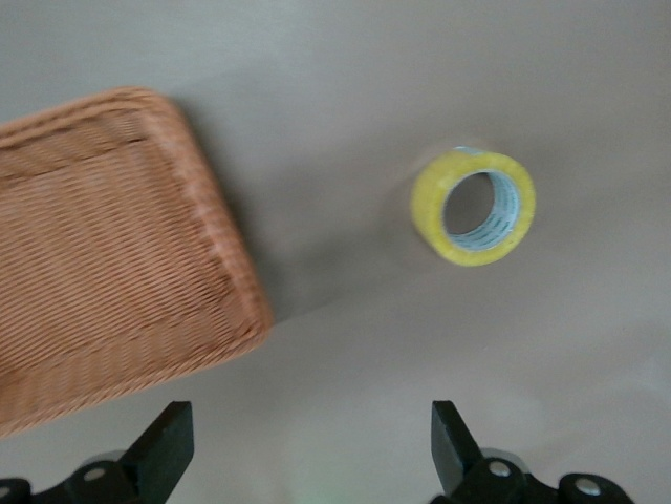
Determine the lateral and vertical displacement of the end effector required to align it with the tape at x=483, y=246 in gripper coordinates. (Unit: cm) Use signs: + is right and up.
(15.7, 5.1)
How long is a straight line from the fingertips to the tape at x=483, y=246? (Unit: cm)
30.1
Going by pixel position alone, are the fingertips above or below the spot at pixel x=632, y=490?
Above.
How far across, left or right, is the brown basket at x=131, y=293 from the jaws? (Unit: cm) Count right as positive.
-19.3
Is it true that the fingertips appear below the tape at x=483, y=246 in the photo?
Yes.
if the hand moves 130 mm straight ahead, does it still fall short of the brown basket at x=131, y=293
Yes.
